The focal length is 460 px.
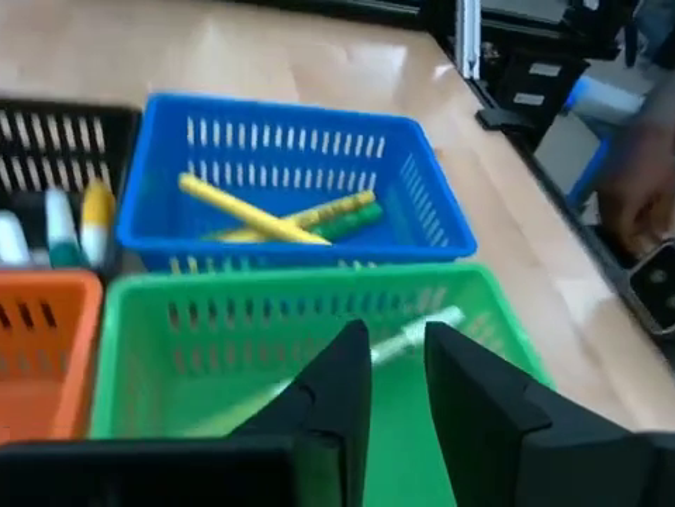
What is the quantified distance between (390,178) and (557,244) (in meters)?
0.13

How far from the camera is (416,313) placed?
0.691 feet

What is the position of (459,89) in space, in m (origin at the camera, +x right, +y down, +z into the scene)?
(0.126, -0.170, 0.469)

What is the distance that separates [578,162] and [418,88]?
0.34 metres

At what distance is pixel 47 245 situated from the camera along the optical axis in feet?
0.76

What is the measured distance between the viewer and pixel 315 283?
183 mm

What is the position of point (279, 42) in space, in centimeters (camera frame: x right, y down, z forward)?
(-5.8, -21.0, 45.8)

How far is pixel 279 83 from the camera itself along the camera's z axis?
1.316ft

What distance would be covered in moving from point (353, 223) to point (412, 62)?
299 mm

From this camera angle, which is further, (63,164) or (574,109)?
(574,109)

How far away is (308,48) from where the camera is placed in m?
0.46

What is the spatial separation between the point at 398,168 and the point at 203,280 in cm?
15.7

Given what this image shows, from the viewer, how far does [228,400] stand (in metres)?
0.19

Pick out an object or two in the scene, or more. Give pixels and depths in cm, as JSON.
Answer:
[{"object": "green marker", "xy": [412, 340], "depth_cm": 20.8}]

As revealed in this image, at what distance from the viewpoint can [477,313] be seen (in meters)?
0.20

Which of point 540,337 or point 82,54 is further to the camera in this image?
point 82,54

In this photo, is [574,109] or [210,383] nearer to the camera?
[210,383]

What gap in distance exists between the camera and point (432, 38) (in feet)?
1.83
